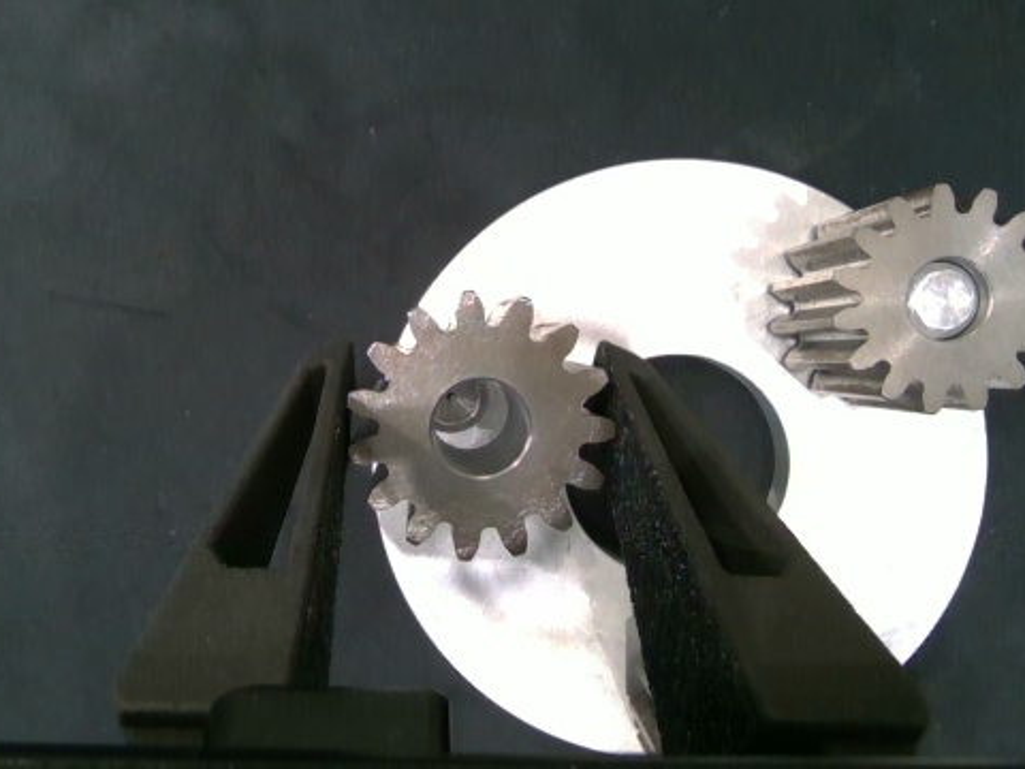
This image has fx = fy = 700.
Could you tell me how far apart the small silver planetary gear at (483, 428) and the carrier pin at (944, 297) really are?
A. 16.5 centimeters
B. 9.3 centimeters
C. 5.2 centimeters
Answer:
B
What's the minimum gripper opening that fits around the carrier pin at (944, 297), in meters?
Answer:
0.013 meters
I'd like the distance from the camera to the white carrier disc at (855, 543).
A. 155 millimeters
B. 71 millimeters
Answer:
A
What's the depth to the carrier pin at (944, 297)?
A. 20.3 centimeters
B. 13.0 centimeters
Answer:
B
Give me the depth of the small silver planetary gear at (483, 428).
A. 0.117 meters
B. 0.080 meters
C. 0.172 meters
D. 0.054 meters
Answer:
A
